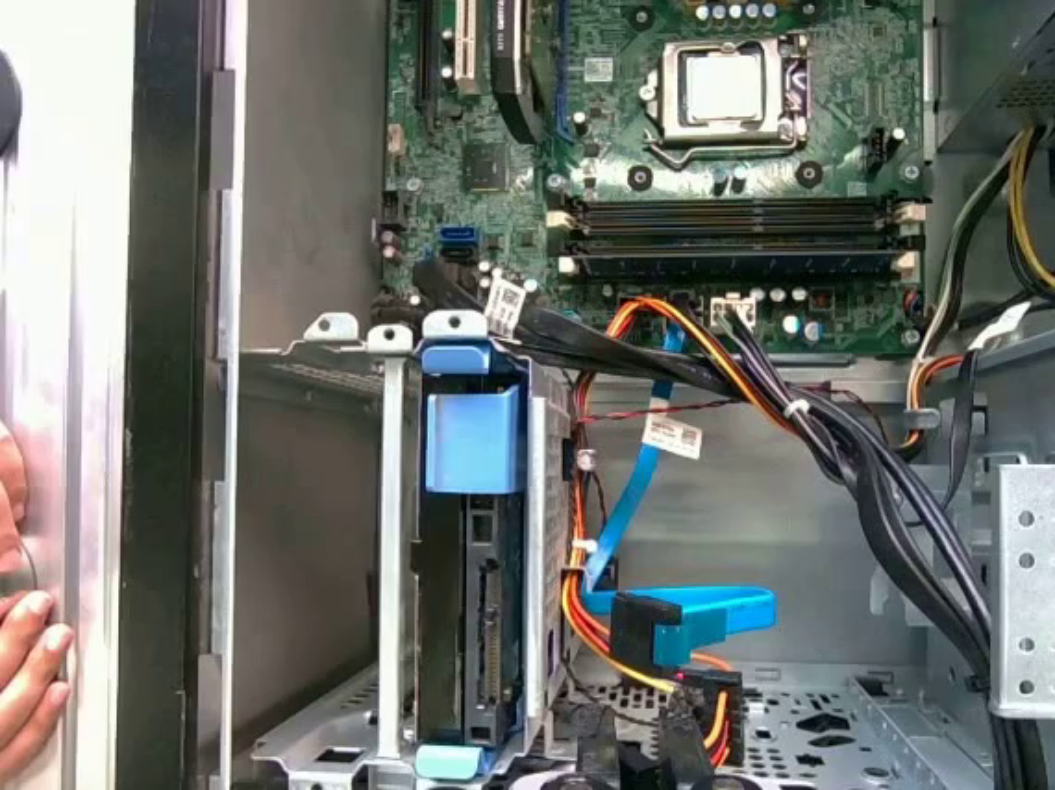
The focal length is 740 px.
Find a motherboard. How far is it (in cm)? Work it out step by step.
Location: (709, 154)
Edges: (385, 176), (926, 176)
Apparent size = 926 − 385 = 541 px
Real size ≈ 24.3 cm
Distance from the camera = focal length × real size ÷ apparent size = 740 × 24.3 ÷ 541 = 33.2 cm
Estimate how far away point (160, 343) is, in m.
0.184
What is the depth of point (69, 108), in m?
0.378
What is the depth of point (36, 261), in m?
0.378
